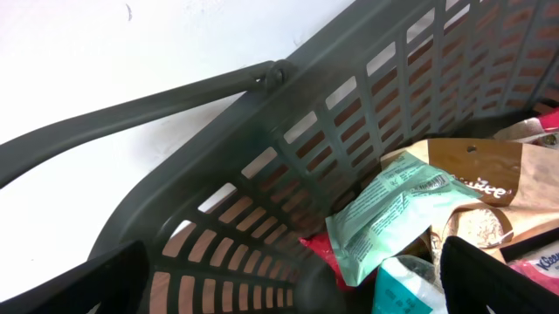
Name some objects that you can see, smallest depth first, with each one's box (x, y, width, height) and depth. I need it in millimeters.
1. dark gray plastic basket: [92, 0, 467, 314], 200 mm
2. teal and white packet: [372, 256, 75, 58], 213 mm
3. brown snack bag: [381, 139, 178, 127], 231 mm
4. light green snack packet: [326, 152, 154, 134], 236 mm
5. red snack packet: [299, 232, 77, 59], 287 mm

